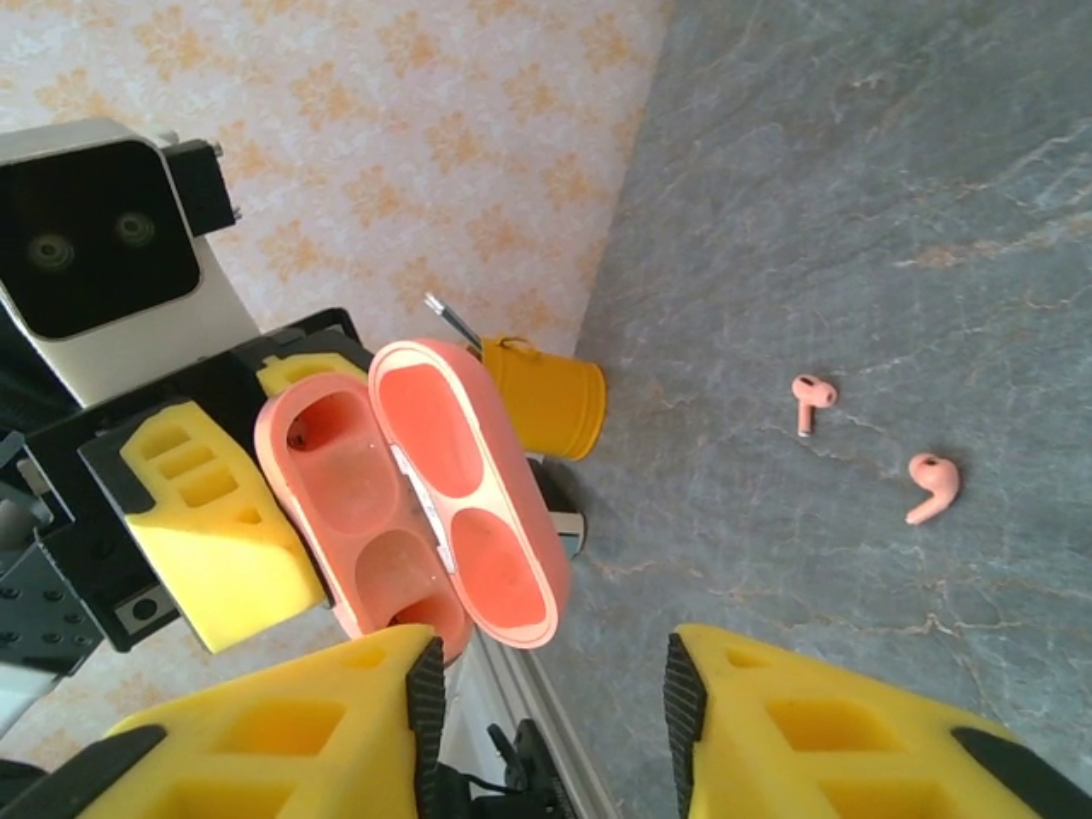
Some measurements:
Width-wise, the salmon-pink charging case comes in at four centimetres.
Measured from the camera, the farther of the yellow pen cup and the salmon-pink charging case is the yellow pen cup.
